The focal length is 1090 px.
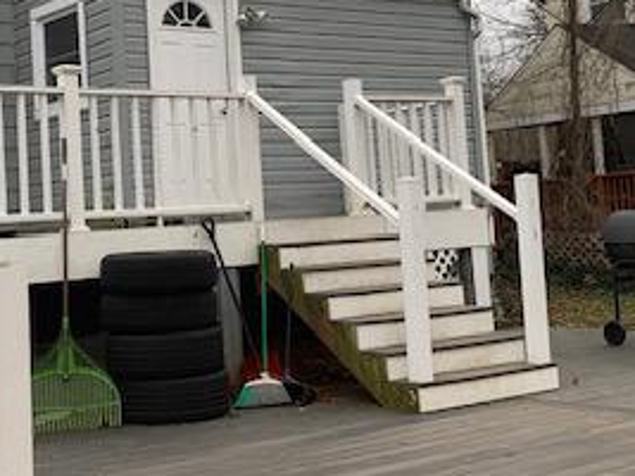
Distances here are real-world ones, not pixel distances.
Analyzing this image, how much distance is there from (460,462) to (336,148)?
652 centimetres

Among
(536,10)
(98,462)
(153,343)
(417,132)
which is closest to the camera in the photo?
(98,462)

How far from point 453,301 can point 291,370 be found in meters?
1.30

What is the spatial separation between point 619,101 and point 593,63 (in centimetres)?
84

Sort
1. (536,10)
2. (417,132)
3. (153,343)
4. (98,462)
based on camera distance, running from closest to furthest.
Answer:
(98,462)
(153,343)
(417,132)
(536,10)

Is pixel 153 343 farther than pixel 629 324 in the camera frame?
No

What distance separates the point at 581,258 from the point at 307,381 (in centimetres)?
866

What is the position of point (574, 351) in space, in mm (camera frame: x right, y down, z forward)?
(1999, 869, 8796)

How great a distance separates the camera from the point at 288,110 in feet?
34.5

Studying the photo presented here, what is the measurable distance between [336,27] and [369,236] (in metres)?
3.74

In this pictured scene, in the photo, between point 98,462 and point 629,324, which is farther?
point 629,324

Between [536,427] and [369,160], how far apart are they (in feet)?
12.2

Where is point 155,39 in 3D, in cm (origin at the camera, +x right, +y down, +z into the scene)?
(-142, -174, 935)

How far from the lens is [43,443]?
5.85 meters

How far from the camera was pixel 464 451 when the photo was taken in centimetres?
515

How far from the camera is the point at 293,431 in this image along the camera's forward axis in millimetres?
5854

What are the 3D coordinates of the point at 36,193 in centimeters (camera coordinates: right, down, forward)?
(-217, -34, 828)

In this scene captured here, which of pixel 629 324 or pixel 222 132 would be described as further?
pixel 629 324

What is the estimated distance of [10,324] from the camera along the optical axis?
8.38ft

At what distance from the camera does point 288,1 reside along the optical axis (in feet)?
33.9

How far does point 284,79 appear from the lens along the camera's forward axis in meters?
10.4

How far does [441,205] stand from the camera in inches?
368

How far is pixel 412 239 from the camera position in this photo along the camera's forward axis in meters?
6.38
